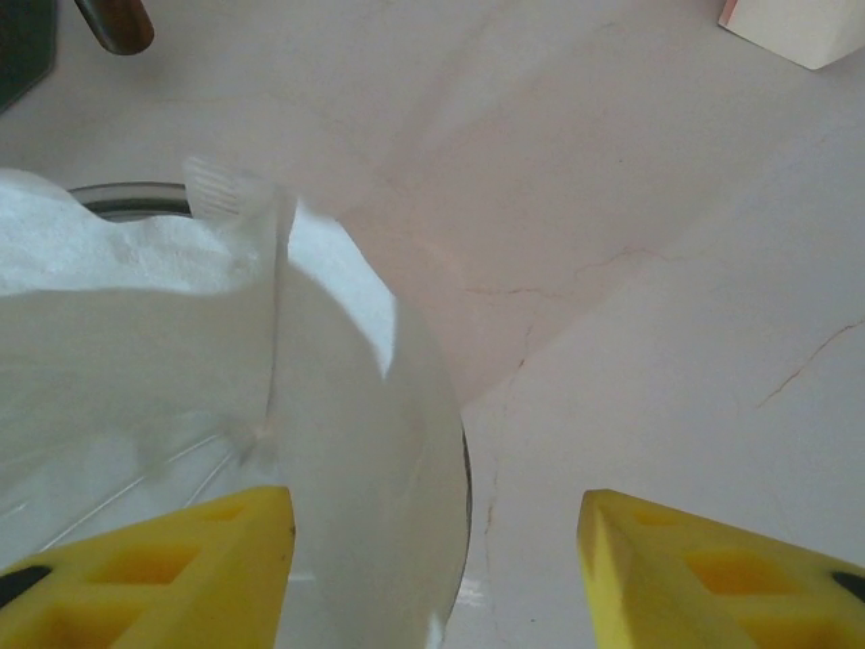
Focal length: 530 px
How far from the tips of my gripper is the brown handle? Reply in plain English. Measured from the fingertips, the brown handle is 22.0 cm away.
